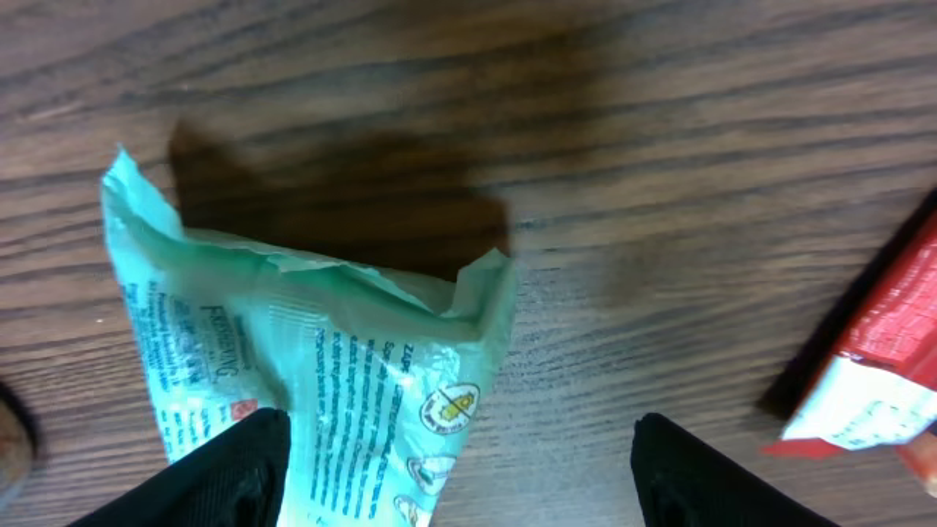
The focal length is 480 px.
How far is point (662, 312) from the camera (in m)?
0.114
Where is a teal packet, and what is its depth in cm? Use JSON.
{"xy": [362, 346], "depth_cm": 8.6}
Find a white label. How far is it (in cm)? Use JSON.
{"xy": [867, 409], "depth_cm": 11.0}
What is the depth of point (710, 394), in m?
0.125
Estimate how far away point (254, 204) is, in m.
0.103
